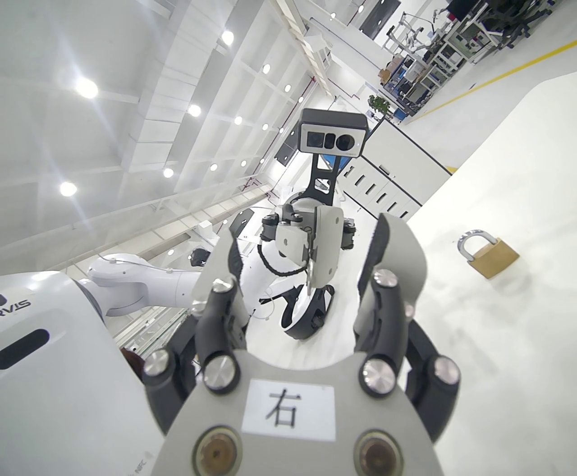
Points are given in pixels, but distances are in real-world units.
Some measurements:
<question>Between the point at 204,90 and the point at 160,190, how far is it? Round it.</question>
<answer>About 2.1 metres</answer>
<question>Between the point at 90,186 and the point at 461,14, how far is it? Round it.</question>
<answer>About 6.5 metres</answer>
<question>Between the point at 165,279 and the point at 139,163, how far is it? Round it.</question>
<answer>About 3.9 metres</answer>
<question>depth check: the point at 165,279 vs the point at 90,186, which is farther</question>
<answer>The point at 90,186</answer>
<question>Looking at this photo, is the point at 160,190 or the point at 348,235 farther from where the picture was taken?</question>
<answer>The point at 160,190</answer>
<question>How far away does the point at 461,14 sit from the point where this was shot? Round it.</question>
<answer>About 3.1 metres</answer>
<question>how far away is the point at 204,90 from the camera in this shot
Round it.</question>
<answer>About 3.6 metres</answer>
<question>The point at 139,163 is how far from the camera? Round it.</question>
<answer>About 3.5 metres</answer>
